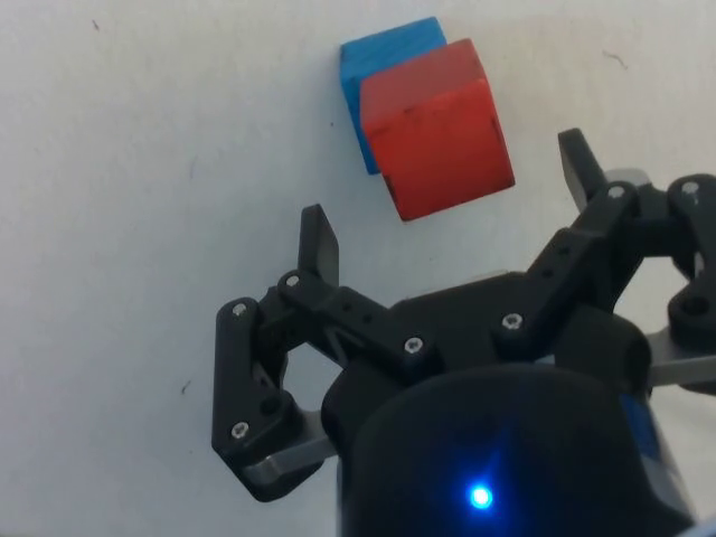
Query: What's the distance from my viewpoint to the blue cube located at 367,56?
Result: about 0.312 metres
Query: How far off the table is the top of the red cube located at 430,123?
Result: about 0.108 metres
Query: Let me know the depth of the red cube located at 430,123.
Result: about 0.250 metres
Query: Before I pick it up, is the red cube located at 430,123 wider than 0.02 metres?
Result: yes
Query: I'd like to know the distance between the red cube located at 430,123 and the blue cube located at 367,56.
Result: about 0.080 metres
